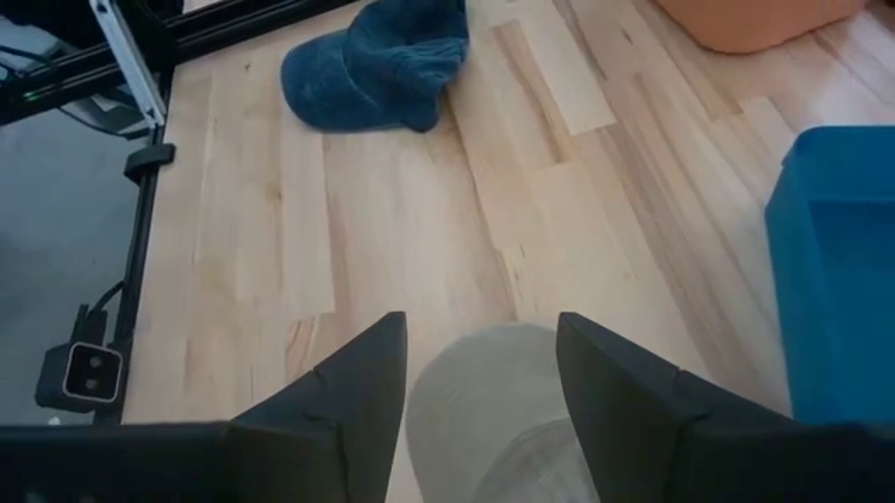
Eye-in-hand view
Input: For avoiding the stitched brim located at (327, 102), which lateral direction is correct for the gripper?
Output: Right.
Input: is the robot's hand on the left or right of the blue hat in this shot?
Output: Right.
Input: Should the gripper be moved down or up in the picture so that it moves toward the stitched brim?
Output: Up.
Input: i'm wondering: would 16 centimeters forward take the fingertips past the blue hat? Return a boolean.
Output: False
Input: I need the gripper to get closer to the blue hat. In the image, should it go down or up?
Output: Up.
